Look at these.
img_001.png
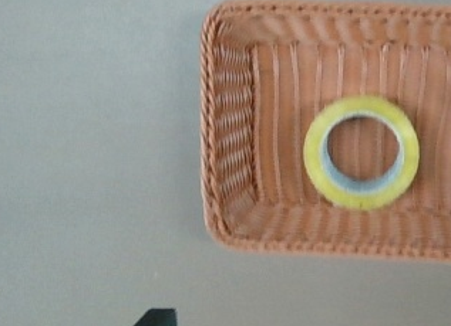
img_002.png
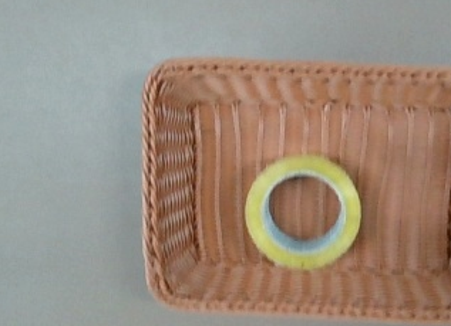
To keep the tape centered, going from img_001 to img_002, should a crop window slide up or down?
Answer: down
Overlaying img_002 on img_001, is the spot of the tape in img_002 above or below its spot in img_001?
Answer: below
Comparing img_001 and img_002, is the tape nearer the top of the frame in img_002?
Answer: no
